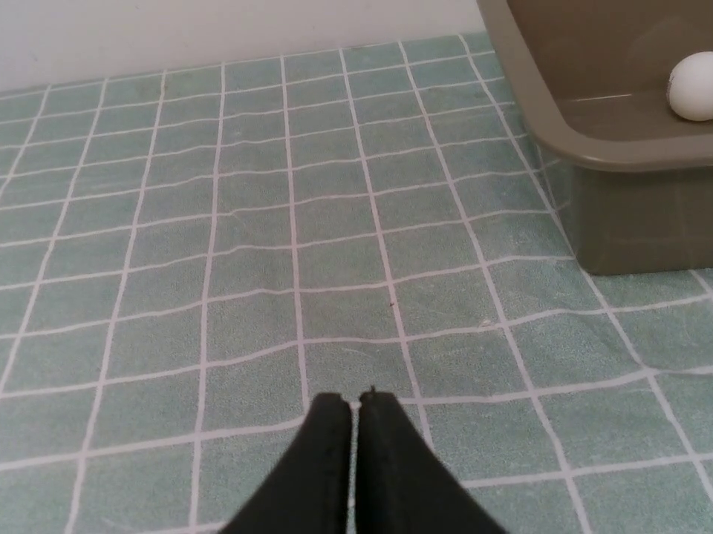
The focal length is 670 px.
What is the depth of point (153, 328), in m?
0.332
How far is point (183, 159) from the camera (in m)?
0.450
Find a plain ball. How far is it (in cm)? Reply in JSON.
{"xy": [704, 86], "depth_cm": 39.2}
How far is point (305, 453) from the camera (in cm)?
9.2
